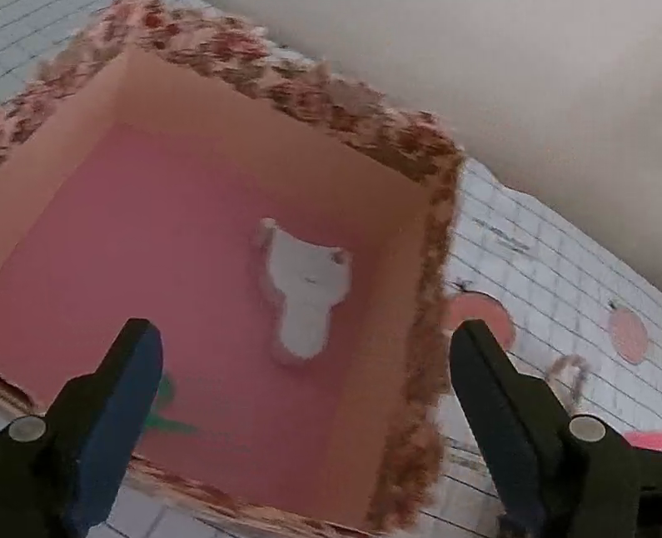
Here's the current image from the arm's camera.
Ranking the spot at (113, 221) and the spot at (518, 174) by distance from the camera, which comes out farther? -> The spot at (518, 174) is further.
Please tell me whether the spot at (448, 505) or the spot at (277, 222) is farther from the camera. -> the spot at (277, 222)
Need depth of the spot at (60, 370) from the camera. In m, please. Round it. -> Approximately 0.24 metres.
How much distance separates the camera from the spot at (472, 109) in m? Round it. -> 0.53 metres or so.
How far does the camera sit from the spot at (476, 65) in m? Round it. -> Maybe 0.49 metres.
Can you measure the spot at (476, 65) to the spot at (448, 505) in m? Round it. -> They're about 0.42 metres apart.
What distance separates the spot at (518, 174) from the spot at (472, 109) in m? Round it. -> Approximately 0.10 metres.
